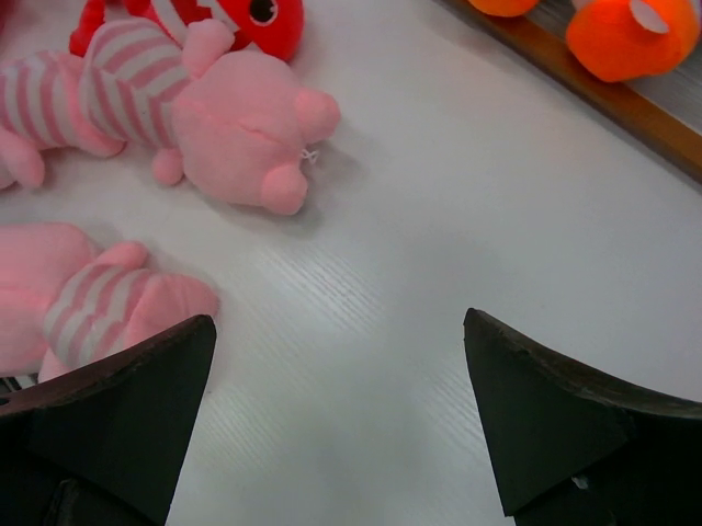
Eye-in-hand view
Would a gripper starting at the right edge of the image have less or more risk of hitting the orange-footed doll seen at x=622, y=38 than one at the left edge?
More.

If the arm must approach the orange-footed doll seen at x=622, y=38 from the side without crossing over the pink striped toy seen at x=77, y=304 in the image, should it come from the right or left?
Right.

